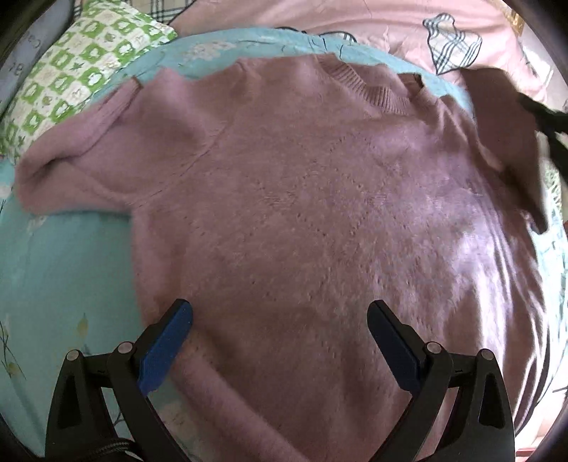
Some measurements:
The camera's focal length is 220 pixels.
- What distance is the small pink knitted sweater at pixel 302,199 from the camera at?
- 157mm
